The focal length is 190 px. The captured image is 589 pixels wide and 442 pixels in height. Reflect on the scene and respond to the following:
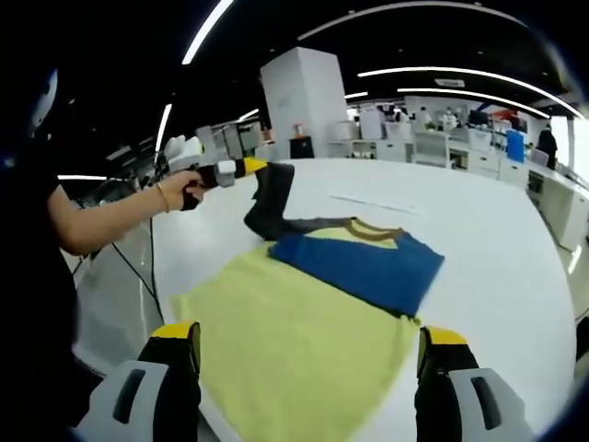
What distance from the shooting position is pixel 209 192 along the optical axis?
112.3 cm

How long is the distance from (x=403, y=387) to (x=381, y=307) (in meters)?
0.117

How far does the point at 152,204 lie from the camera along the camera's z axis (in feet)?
0.796

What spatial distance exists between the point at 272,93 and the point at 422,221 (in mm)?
3472

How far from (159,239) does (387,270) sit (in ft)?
2.623

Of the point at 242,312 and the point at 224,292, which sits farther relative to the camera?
the point at 224,292

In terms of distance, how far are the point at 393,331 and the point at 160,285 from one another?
19.39 inches

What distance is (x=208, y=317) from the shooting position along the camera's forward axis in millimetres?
276

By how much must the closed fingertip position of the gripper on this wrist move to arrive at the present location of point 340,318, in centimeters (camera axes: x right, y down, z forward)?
(3.5, 5.3, 11.4)

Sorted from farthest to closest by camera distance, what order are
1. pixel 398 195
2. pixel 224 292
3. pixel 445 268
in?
1. pixel 398 195
2. pixel 224 292
3. pixel 445 268

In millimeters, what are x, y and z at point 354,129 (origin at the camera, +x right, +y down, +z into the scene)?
(710, -1547, 2449)

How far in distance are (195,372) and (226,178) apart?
0.309 meters

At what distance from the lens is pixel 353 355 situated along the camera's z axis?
0.625 ft

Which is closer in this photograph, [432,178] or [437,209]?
[437,209]

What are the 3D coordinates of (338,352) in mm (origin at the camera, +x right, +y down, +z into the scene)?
(39, 136, 199)

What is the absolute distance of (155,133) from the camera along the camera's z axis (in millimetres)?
3561

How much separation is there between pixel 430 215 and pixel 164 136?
19.383 feet

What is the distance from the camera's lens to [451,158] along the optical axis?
1.661 meters

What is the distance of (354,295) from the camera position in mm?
268

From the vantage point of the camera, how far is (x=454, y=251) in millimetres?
293

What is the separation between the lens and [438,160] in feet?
5.530

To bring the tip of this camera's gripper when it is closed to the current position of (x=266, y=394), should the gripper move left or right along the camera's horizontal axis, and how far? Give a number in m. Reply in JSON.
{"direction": "left", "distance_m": 0.055}

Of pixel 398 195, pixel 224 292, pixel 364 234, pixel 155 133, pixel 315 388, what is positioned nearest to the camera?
pixel 315 388

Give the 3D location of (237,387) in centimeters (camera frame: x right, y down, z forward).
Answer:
(-8.0, 17.9, 17.2)

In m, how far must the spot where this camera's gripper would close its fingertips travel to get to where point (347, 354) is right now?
0.112

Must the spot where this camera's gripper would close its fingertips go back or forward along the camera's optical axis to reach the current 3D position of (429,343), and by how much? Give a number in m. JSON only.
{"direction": "back", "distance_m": 0.053}

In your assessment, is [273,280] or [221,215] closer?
[273,280]
